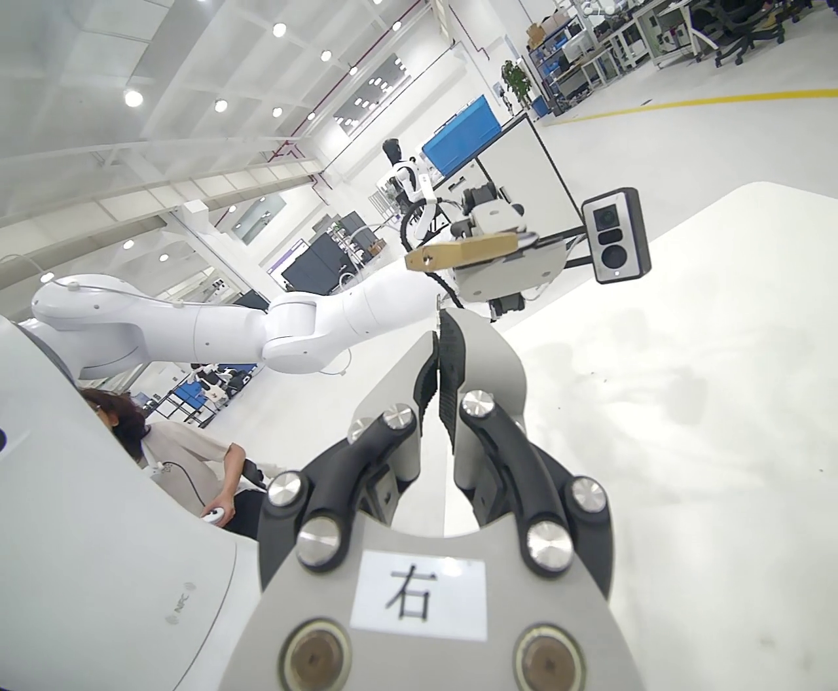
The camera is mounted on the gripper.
the white label at pixel (406, 593) overall length:
2.2 centimetres
